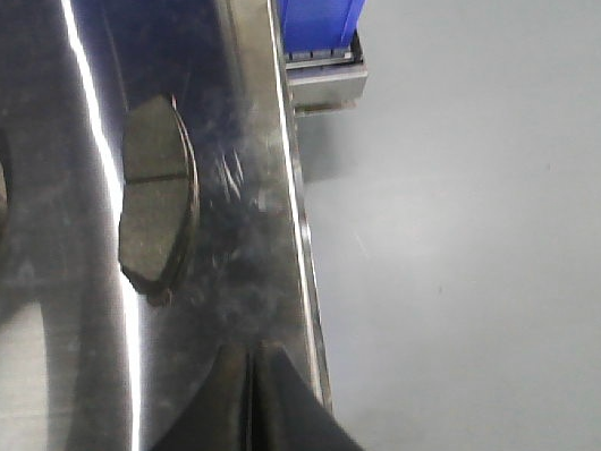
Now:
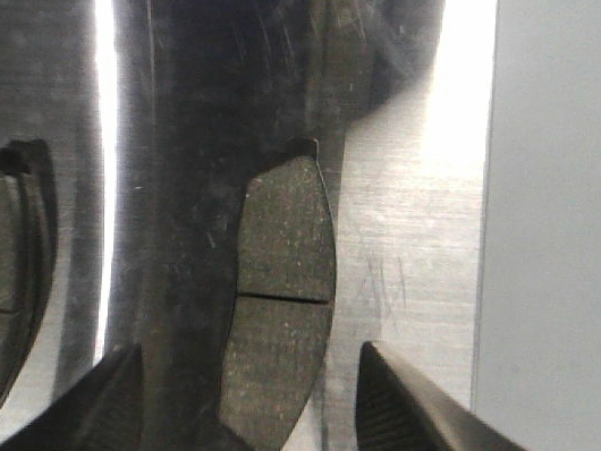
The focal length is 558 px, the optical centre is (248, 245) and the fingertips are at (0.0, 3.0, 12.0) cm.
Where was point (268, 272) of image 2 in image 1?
[143, 164]
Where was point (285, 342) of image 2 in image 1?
[158, 204]
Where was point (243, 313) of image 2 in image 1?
[129, 192]
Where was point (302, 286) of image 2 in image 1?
[165, 167]
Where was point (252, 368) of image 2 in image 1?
[137, 225]
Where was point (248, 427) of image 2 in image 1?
[138, 263]
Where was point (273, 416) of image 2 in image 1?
[155, 251]
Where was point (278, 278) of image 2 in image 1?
[150, 166]
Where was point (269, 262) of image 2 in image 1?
[143, 158]
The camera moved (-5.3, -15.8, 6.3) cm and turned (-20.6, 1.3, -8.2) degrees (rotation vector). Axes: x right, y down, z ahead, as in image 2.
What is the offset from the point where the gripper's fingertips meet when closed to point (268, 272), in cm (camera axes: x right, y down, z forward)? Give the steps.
Same point in image 1: (143, 164)
Lens distortion: small
Corrected for the turn = (143, 164) rotated by (20.6, -1.3, 8.2) degrees = (145, -81)
Parallax in y = -81 - 272 = -353 px
Pixels from centre = -81 - 245 = -326 px
Depth = (focal length * move down - pixels from centre * move ahead) / parallax = (558 * (-15.8) - (-326) * 6.3) / (-353) = (-8816.4 - (-2053.8)) / (-353) = -6762.6 / (-353) = 19.2 cm
Right of the camera = (x - centre x) * depth / focal length = (268 - 248) * 19.2 / 558 = 0.7 cm
Down from the camera = (y - centre y) * depth / focal length = (272 - 245) * 19.2 / 558 = 0.9 cm
Offset = (right, down, depth) - fingertips = (0.7, 0.9, 19.2) - (0.0, 3.0, 12.0) = (0.7, -2.1, 7.2) cm
Between the fingers? no
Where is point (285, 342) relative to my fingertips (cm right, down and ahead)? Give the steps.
Same point in image 1: (158, 204)
Lens distortion: small
Corrected for the turn = (158, 204) rotated by (20.6, -1.3, 8.2) degrees = (158, -28)
Parallax in y = -28 - 342 = -370 px
Pixels from centre = -28 - 245 = -273 px
Depth = (focal length * move down - pixels from centre * move ahead) / parallax = (558 * (-15.8) - (-273) * 6.3) / (-370) = (-8816.4 - (-1719.9)) / (-370) = -7096.5 / (-370) = 19.2 cm
Right of the camera = (x - centre x) * depth / focal length = (285 - 248) * 19.2 / 558 = 1.3 cm
Down from the camera = (y - centre y) * depth / focal length = (342 - 245) * 19.2 / 558 = 3.3 cm
Offset = (right, down, depth) - fingertips = (1.3, 3.3, 19.2) - (0.0, 3.0, 12.0) = (1.3, 0.3, 7.2) cm
Between the fingers? no
